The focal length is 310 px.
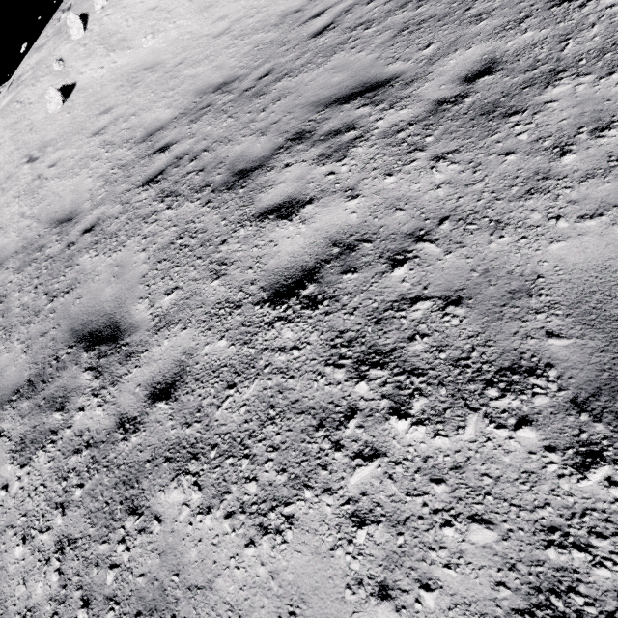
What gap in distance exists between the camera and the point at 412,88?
335cm

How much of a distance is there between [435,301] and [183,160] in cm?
481

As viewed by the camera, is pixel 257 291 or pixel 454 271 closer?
pixel 454 271

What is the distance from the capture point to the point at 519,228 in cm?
195

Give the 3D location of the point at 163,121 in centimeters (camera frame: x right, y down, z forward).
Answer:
(-312, -403, 663)

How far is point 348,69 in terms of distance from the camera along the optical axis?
430cm

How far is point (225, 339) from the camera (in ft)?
8.43

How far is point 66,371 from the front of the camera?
328cm

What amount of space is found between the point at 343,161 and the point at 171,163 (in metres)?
3.46

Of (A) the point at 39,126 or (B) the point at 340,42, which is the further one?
(A) the point at 39,126

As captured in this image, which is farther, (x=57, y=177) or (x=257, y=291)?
(x=57, y=177)

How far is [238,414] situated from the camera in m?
2.13

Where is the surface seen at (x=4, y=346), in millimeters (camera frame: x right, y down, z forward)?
(-4055, 495, 4113)

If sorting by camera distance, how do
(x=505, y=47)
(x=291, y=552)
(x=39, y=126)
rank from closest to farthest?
(x=291, y=552), (x=505, y=47), (x=39, y=126)

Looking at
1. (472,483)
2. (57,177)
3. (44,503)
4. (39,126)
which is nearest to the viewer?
(472,483)

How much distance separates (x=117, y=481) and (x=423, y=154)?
361 centimetres

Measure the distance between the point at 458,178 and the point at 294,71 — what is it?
4219mm

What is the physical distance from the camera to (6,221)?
696 cm

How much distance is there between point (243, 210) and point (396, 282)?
212 centimetres

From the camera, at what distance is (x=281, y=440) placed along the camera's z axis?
1.89 meters

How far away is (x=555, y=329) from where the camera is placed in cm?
156

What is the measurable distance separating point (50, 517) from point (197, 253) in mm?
2546

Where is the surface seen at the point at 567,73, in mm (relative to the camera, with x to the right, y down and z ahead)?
(2093, -1905, 2504)
